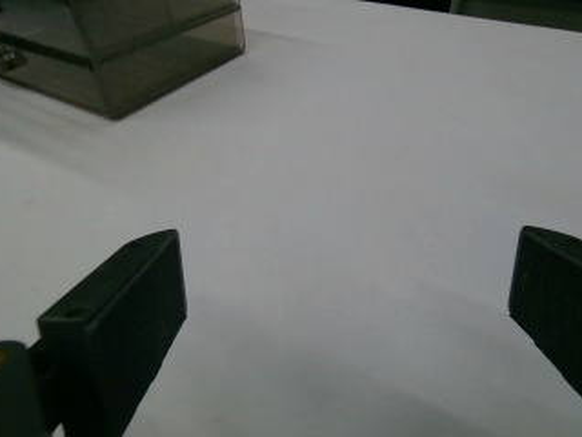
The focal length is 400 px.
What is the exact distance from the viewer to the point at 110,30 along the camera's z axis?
22.8 cm

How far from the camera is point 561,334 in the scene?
0.078 m

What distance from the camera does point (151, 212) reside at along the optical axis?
0.616 ft

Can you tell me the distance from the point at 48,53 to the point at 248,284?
0.674 feet

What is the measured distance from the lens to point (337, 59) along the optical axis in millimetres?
315

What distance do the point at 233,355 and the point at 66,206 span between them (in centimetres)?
11.9

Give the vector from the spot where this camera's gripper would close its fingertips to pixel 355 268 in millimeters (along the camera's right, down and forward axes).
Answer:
(10, 13, 45)

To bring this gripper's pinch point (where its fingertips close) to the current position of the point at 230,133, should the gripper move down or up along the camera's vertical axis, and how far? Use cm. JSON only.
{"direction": "up", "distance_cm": 5.6}

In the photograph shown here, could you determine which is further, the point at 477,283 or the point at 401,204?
the point at 401,204

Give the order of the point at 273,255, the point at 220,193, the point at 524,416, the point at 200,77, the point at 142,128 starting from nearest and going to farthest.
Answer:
the point at 524,416, the point at 273,255, the point at 220,193, the point at 142,128, the point at 200,77

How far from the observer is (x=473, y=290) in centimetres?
14.6

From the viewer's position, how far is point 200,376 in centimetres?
12.8

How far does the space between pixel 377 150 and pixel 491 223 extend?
7.3 centimetres

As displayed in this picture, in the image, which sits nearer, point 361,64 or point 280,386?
point 280,386

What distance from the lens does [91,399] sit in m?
0.064

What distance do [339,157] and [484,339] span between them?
118 millimetres

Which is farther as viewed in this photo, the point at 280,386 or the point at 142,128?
the point at 142,128

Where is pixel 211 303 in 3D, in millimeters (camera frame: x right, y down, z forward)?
(-29, 31, 148)

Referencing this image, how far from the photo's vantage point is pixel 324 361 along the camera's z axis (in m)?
0.129

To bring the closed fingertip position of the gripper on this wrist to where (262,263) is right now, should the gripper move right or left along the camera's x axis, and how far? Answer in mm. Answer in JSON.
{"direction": "left", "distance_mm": 27}

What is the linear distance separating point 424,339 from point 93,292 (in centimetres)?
10.6

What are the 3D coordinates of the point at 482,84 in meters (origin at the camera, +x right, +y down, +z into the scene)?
(0.136, -0.095, 0.272)

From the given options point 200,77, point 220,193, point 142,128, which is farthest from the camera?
point 200,77

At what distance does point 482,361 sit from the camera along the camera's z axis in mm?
126

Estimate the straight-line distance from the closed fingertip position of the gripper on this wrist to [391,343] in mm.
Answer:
45

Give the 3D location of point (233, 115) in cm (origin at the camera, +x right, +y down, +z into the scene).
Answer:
(-3.6, -6.5, 25.3)

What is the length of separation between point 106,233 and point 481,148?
196 mm
